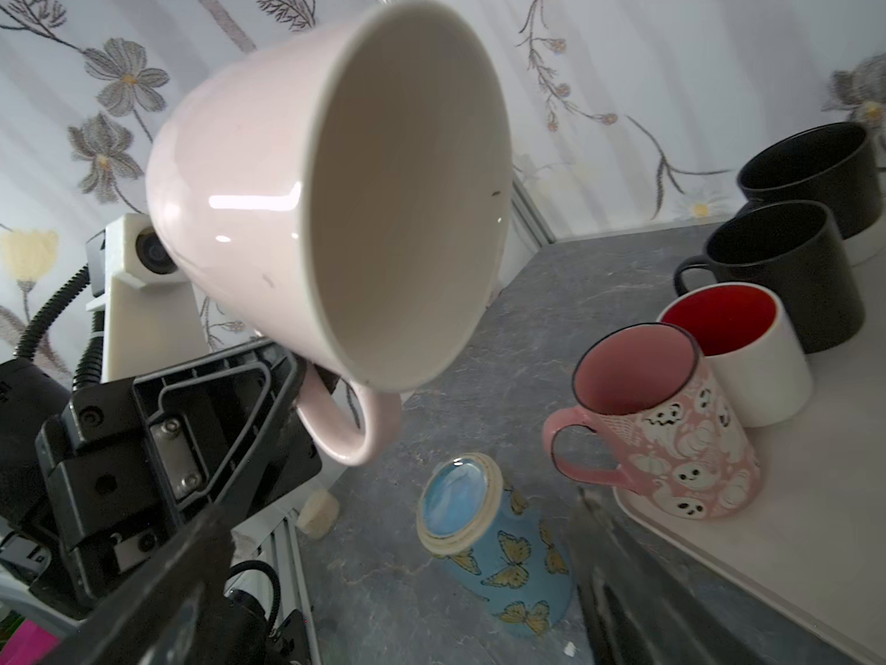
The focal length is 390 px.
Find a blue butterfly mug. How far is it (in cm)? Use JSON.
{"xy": [489, 537], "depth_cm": 28.6}
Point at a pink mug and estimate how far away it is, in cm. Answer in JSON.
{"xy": [659, 365], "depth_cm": 30.6}
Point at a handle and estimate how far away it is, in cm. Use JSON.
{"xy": [349, 445], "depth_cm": 12.0}
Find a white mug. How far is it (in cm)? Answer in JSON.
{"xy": [733, 314], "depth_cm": 33.1}
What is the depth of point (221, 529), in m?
0.092
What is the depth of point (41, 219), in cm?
57.7
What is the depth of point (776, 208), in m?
0.342
